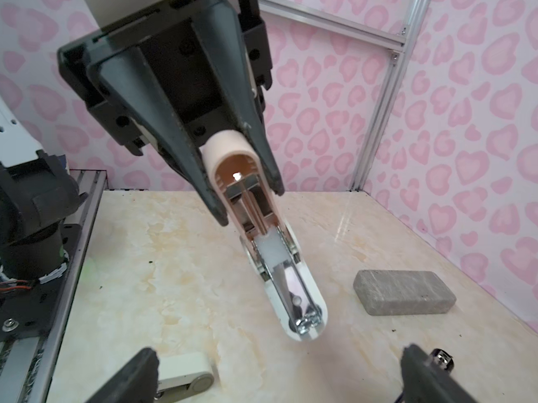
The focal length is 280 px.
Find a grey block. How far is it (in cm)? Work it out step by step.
Position in the image: (405, 291)
Endpoints: (355, 292), (452, 292)
Apparent span = 452 − 355 = 97 px
True span ≈ 16.7 cm
Depth = focal length × true span / apparent span = 280 × 16.7 / 97 = 48.2 cm
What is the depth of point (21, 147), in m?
0.311
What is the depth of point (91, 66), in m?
0.118
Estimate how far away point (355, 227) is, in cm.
66.5
